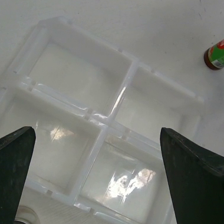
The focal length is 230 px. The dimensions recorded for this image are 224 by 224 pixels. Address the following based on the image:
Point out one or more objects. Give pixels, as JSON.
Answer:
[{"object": "clear tray", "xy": [115, 101]}]

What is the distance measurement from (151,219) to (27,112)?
27.8 cm

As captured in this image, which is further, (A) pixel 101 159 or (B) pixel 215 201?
(A) pixel 101 159

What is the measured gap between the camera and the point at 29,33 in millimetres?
410

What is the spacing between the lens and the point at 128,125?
433 millimetres

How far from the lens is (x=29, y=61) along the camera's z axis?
14.72 inches

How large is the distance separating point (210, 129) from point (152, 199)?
191mm

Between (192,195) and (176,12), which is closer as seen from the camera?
(192,195)

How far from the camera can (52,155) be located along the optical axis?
1.256 feet

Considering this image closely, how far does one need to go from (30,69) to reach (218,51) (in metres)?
0.368

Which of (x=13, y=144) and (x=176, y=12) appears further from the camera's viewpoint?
(x=176, y=12)

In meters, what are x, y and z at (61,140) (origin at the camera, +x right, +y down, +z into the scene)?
(-0.085, 0.048, 0.391)

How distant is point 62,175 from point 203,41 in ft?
1.362

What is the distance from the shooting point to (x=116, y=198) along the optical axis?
403mm

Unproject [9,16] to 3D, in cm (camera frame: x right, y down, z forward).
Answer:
(-18.5, -17.1, 40.4)

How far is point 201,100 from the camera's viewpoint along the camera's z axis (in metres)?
0.400

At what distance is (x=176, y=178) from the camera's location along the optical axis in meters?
0.119

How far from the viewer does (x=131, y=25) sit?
477 millimetres
